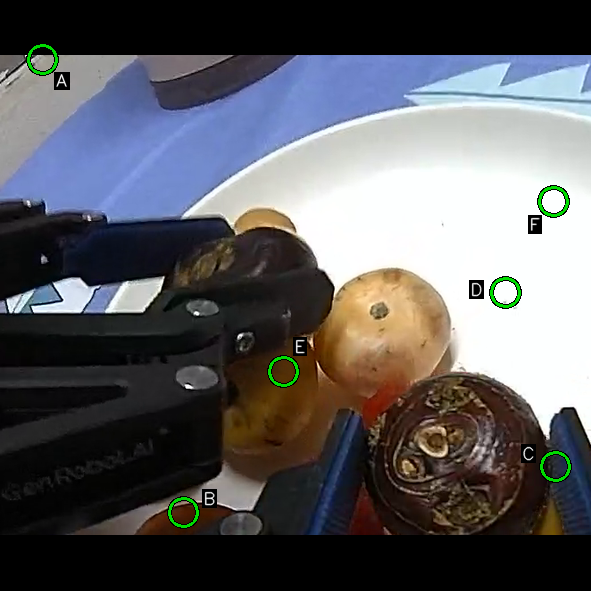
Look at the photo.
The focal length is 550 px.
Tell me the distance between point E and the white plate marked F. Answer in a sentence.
In the real scene, point E and the white plate marked F are separated by 0.130 meters, point to point.
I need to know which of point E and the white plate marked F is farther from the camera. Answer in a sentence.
Given point E and the white plate marked F, the farther one from the lens is the white plate marked F.
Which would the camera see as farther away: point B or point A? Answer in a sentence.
For point B versus point A, the deeper object is point A.
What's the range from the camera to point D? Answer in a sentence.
From where the picture was taken, point D is about 0.192 meters away.
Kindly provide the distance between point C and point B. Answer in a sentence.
Taking depth into account, point C and point B are 0.100 meters apart.
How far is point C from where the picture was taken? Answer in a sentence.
The z-distance from the camera to point C is 0.099 meters.
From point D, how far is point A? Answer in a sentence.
A straight line from point D to point A would be 1.447 meters long.
